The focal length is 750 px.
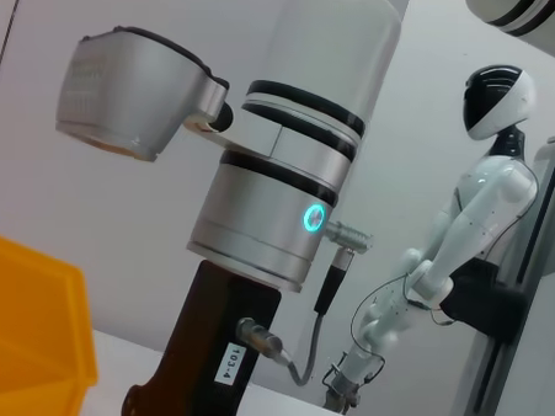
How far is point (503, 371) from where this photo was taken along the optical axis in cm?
195.7

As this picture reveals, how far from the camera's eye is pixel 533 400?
189.6 centimetres

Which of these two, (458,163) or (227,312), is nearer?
(227,312)

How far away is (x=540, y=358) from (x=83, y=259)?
1425 millimetres

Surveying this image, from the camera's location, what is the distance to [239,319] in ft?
1.170

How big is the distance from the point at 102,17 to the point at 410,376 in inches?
67.77

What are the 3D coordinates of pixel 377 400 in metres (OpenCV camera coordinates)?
(0.304, 0.589, 2.280)

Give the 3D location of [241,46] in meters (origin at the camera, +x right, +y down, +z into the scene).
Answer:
(-0.038, -0.173, 0.805)

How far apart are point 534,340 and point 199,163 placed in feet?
4.521

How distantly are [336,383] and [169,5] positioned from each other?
139.1cm

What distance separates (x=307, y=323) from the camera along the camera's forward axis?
0.824m

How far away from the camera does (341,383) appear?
6.495 feet

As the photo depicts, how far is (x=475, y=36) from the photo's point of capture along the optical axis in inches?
93.72

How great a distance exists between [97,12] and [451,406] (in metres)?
1.803

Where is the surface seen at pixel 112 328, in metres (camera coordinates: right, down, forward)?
(-0.181, 0.132, 0.824)

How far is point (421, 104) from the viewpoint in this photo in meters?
2.390

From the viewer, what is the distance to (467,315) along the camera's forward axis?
194.7cm

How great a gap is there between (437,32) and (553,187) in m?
0.700

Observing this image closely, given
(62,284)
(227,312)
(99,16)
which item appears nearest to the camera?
(227,312)

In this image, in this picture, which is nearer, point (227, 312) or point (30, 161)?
point (227, 312)

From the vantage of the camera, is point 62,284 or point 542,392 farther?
point 542,392

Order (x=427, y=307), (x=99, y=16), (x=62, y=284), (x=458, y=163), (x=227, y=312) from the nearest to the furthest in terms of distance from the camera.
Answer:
1. (x=227, y=312)
2. (x=62, y=284)
3. (x=99, y=16)
4. (x=427, y=307)
5. (x=458, y=163)

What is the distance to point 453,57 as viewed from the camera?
7.824 feet
